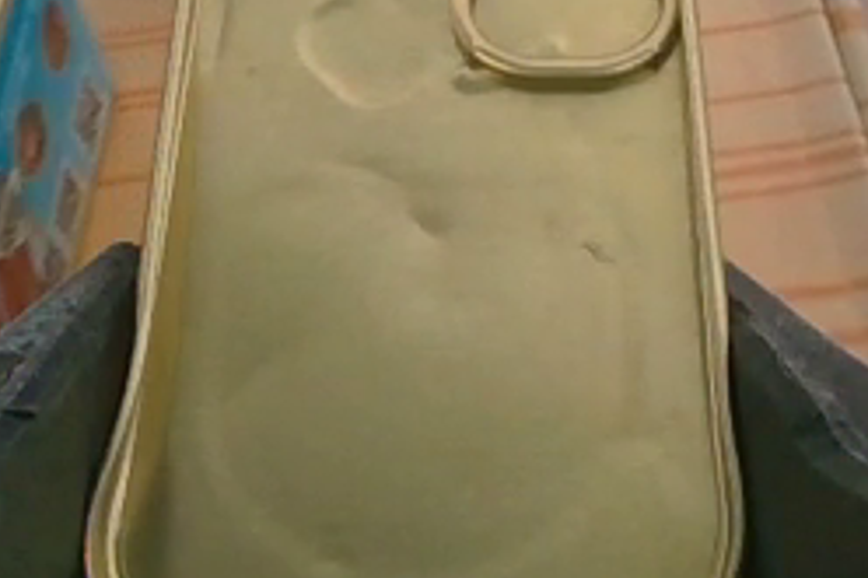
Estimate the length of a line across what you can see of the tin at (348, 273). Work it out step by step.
True size ≈ 5.1 cm
Edges: (145, 273), (719, 273)
Apparent size = 719 - 145 = 574 px
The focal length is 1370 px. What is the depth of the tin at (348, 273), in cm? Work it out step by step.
Distance = focal length * true size / apparent size = 1370 * 5.1 / 574 = 12.2 cm
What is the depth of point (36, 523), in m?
0.095
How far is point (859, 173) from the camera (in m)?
0.205
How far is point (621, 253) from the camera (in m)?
0.122
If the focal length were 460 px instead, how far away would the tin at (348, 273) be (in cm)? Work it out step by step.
Distance = focal length * true size / apparent size = 460 * 5.1 / 574 = 4.1 cm
